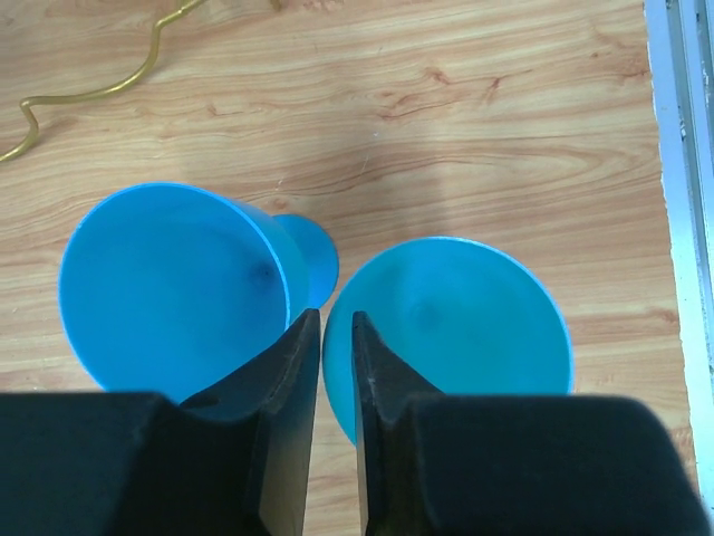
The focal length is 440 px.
- Checking: how far is the metal rail @ 691,169 from my camera right now?
A) 29.2 cm
B) 14.6 cm
C) 7.3 cm
- A) 29.2 cm
- Farther one, the spot at pixel 127,271 or the spot at pixel 418,162?
A) the spot at pixel 127,271
B) the spot at pixel 418,162
- B) the spot at pixel 418,162
- Estimate the depth separation of the spot at pixel 696,364 relative to the spot at pixel 464,462.
A) 93.2 cm
B) 26.4 cm
C) 175.0 cm
D) 49.6 cm
- B) 26.4 cm
- At what distance from the camera does the spot at pixel 638,57 appear?
A) 58.7 cm
B) 120.2 cm
C) 28.7 cm
D) 246.2 cm
- C) 28.7 cm
- Estimate how far from the lens the spot at pixel 672,357 is.
A) 242.7 cm
B) 59.5 cm
C) 120.1 cm
D) 29.4 cm
- D) 29.4 cm
